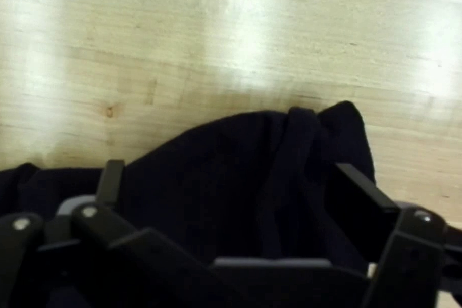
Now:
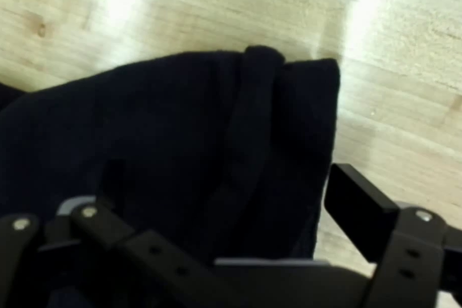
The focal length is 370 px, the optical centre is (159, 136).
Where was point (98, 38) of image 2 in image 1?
[160, 109]
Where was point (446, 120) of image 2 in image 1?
[426, 115]
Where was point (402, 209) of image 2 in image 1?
on the gripper
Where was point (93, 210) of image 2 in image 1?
on the gripper
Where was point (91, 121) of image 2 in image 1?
[178, 180]
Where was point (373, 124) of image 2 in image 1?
[379, 129]
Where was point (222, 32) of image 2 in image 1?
[261, 85]
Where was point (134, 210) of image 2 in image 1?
[227, 242]
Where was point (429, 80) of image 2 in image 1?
[410, 90]
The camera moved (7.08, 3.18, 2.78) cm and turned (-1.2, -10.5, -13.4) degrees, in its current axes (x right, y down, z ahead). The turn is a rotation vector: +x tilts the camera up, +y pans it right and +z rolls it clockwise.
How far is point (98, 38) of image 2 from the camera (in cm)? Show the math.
In image 1: (160, 109)
Lens distortion: small
Corrected for the turn = (160, 109) rotated by (1.2, 10.5, 13.4) degrees = (235, 110)
Parallax in x = 235 - 98 = 137 px
Pixels from centre = 235 - 159 = 76 px
Depth = (focal length * move right - pixels from centre * move ahead) / parallax = (370 * 7.08 - 76 * 2.78) / 137 = (2619.6 - 211.28) / 137 = 2408.32 / 137 = 17.6 cm
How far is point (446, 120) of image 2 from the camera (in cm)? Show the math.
In image 1: (426, 115)
Lens distortion: small
Corrected for the turn = (426, 115) rotated by (1.2, 10.5, 13.4) degrees = (544, 185)
Parallax in x = 544 - 446 = 98 px
Pixels from centre = 544 - 159 = 385 px
Depth = (focal length * move right - pixels from centre * move ahead) / parallax = (370 * 7.08 - 385 * 2.78) / 98 = (2619.6 - 1070.3) / 98 = 1549.3 / 98 = 15.8 cm
